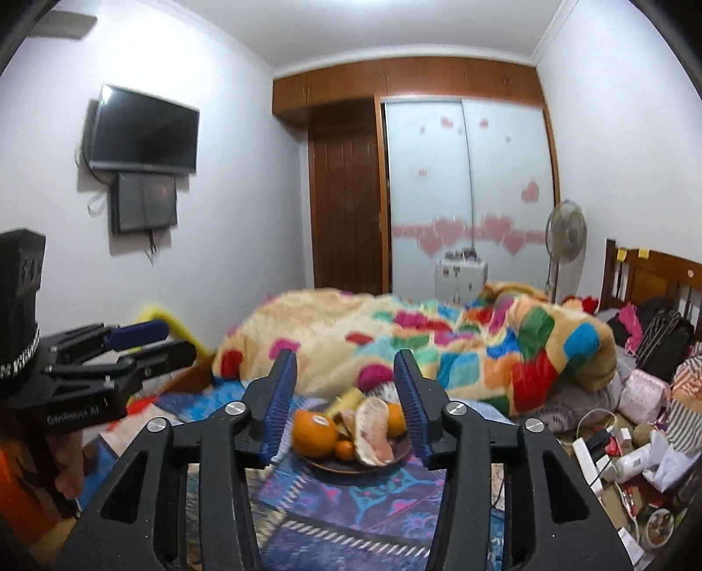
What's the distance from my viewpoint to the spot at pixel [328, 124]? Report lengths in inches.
100.9 in
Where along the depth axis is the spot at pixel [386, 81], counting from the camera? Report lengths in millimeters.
1814 mm
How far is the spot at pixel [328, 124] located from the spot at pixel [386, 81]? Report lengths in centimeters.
92.0 cm
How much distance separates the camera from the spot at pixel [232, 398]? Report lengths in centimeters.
51.0 cm
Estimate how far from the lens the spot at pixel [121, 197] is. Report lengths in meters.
0.893 m
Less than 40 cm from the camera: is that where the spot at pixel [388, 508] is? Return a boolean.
True
